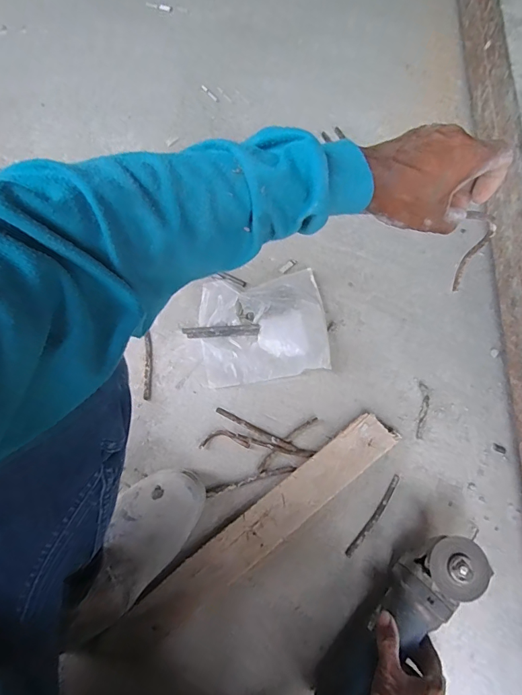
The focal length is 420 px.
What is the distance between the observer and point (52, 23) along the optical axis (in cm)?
84.2

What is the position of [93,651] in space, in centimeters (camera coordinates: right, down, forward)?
(-19.9, 36.2, 49.7)

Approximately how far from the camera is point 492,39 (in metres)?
0.717

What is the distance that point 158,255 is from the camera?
25.4 cm

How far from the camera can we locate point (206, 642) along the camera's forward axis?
517 millimetres

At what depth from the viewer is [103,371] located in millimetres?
217

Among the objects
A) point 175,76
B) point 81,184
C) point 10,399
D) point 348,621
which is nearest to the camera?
point 10,399

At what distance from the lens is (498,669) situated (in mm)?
537

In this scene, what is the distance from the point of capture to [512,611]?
557 millimetres

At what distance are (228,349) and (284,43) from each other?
65.2cm

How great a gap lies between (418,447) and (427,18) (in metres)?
0.865

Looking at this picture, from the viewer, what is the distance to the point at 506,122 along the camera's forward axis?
0.661 m

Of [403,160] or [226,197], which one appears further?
[403,160]

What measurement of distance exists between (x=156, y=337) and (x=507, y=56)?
72.1cm

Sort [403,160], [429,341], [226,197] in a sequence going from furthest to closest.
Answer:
[429,341] → [403,160] → [226,197]

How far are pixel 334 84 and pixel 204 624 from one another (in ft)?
3.071

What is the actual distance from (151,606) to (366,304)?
0.533m

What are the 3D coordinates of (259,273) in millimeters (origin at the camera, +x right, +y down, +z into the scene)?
(-3, -125, 702)

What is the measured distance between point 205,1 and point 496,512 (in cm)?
109.8

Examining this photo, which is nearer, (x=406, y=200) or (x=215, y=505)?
(x=406, y=200)

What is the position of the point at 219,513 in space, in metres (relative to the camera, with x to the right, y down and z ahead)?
(-0.057, 0.229, 0.574)

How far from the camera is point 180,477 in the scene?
1.787 ft

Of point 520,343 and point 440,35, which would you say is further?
point 440,35
